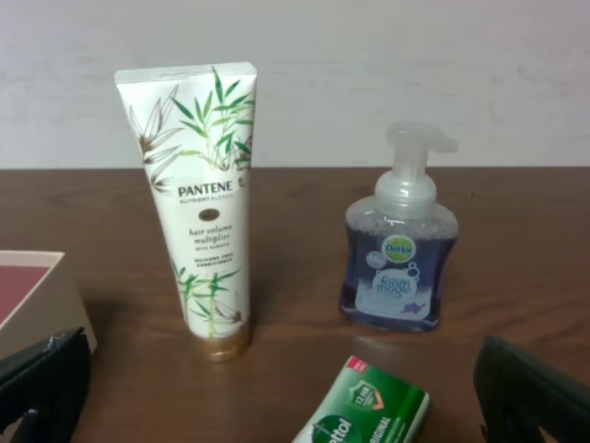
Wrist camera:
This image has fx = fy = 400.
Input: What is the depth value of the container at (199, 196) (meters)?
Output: Maybe 0.240 meters.
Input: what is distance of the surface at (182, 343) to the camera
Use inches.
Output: 12.4 inches.
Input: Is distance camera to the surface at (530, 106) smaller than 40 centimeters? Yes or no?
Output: no
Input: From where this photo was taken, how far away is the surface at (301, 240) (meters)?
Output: Estimated at 0.443 meters.
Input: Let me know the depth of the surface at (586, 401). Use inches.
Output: I'd say 2.5 inches.
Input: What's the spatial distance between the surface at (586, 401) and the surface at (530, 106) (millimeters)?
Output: approx 621 millimeters
